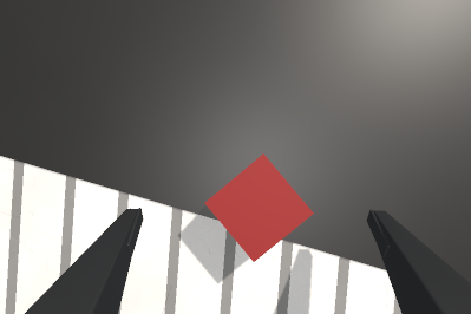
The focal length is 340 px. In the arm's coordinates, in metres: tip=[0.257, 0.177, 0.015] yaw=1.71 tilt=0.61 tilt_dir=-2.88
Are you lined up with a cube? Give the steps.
Cube: at (259, 208)
Spot straight below the gripper: (256, 210)
Error right in the image ~ 0.001 m
Error up in the image ~ 0.001 m
Image right, in the arm's axes = (cos(yaw), sin(yaw)) = (cos(1.71), sin(1.71)) = (-0.139, 0.990)
Image up, in the arm's axes = (-sin(yaw), cos(yaw)) = (-0.990, -0.139)
Move = error right * image right + error up * image up = 0.001 * (-0.139, 0.990) + 0.001 * (-0.990, -0.139) = (-0.001, 0.001) m
Target = tip + move = (0.257, 0.177) + (-0.001, 0.001) = (0.256, 0.178) m
Length of the move = sqrt((-0.001)**2 + 0.001**2) = 0.001 m
Lined up (within 0.02 m)? 0.001 < 0.02, so yes
